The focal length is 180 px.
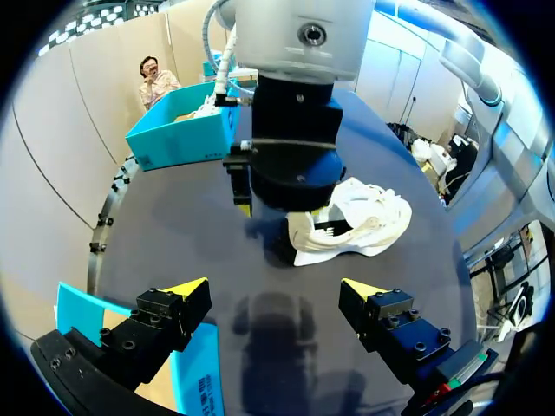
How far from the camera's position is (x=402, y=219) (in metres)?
0.297

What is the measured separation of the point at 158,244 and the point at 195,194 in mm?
149

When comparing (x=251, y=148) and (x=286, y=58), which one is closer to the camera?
(x=286, y=58)

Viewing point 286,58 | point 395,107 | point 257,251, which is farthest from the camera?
point 395,107

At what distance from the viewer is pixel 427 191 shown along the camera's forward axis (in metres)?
0.427

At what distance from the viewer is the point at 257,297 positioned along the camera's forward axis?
285 millimetres

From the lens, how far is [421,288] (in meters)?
0.275

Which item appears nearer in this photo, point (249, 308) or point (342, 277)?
point (249, 308)

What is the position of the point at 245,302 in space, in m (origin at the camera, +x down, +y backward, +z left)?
(0.151, -0.281, 0.050)

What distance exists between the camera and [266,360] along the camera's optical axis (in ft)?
0.729

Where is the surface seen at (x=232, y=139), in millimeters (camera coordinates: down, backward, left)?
(-219, -514, 129)

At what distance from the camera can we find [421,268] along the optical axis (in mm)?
300

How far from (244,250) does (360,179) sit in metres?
0.338

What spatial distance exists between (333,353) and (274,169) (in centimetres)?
29.9

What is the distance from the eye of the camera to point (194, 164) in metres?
0.474

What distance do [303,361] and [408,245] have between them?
0.327 metres

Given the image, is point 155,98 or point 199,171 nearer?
point 199,171

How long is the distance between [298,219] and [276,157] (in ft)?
0.463

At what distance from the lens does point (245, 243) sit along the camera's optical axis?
343mm

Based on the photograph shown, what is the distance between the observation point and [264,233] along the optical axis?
35.5 cm

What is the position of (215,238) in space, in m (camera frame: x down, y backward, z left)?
(0.052, -0.347, 0.119)

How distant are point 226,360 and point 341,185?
0.350 metres

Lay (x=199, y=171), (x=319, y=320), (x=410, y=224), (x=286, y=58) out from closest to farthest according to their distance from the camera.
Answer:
1. (x=286, y=58)
2. (x=319, y=320)
3. (x=410, y=224)
4. (x=199, y=171)
